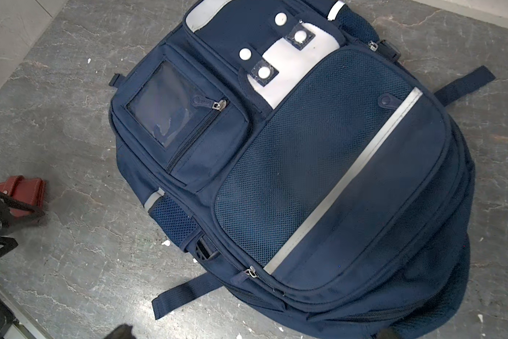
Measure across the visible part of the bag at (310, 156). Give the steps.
Actual size ~ 42.1 cm
Opposite edges: (114, 132), (474, 177)
Apparent size = sqrt((474 - 114)**2 + (177 - 132)**2) = 363 px
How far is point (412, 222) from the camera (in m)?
0.22
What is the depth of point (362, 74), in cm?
24.5
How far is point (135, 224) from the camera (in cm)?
37.7
